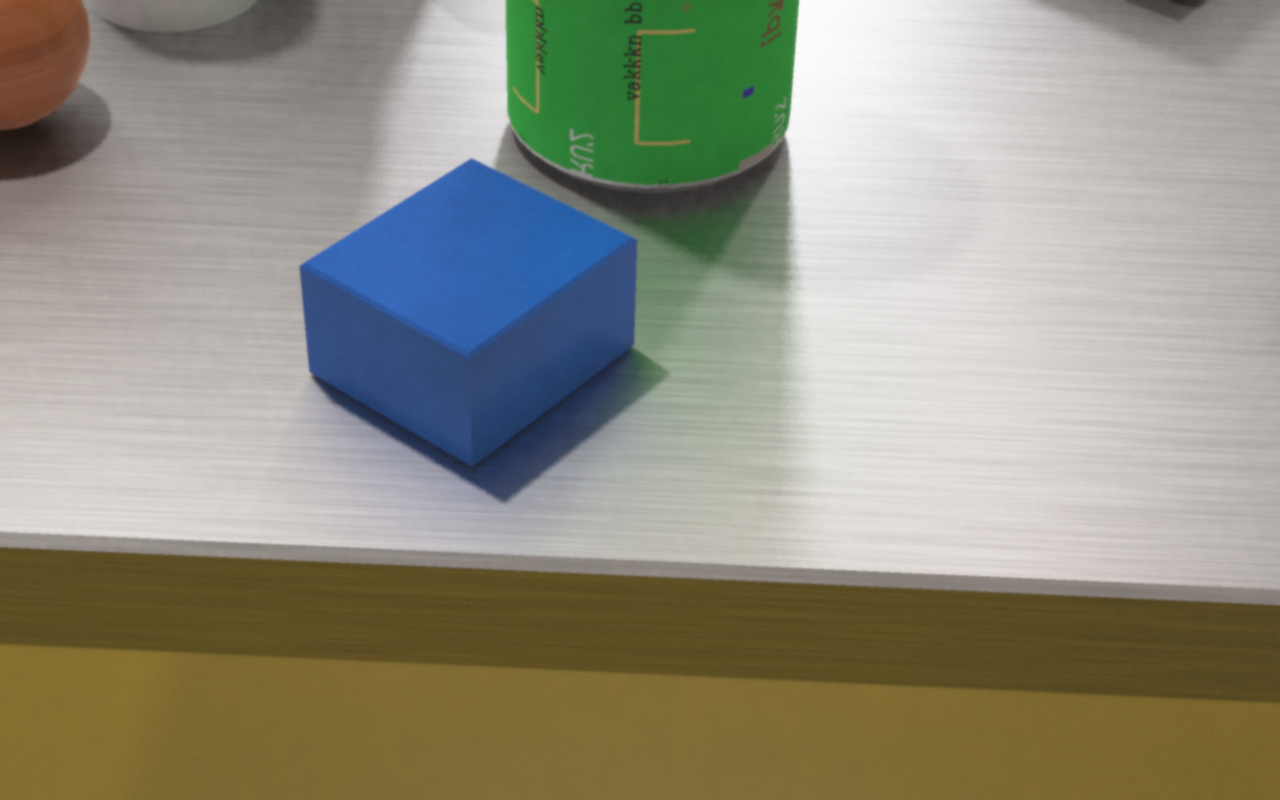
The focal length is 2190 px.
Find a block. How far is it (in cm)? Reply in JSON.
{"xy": [470, 308], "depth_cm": 41.2}
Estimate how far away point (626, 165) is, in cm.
48.3
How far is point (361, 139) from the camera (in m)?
0.505
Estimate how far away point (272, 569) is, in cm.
40.3
